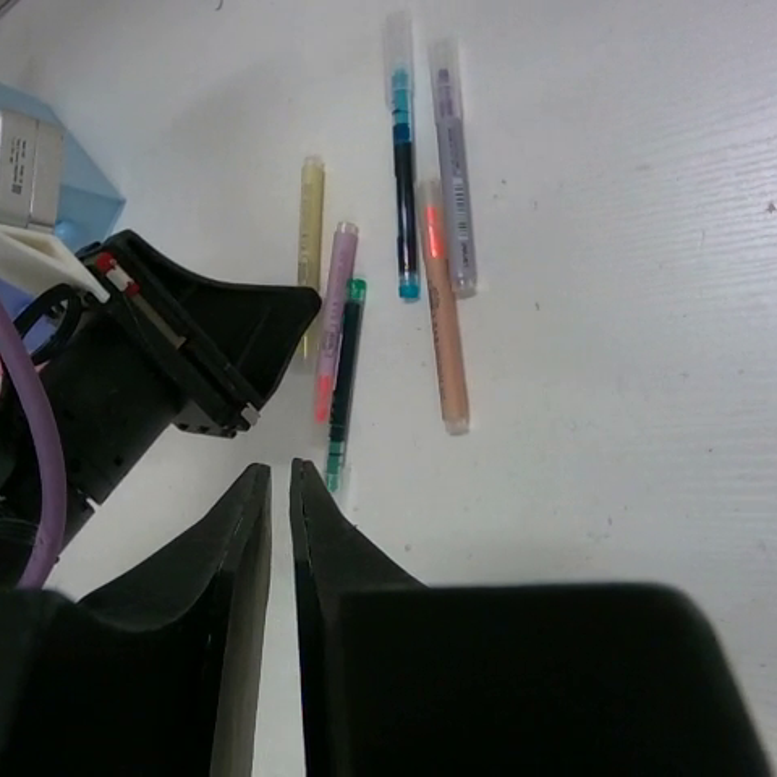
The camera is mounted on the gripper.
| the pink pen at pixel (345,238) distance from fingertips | 8 inches |
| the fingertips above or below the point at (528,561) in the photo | above |
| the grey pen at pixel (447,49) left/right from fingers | 3 inches to the right |
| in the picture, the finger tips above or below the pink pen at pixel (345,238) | below |
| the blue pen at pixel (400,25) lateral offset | 2 inches to the right |
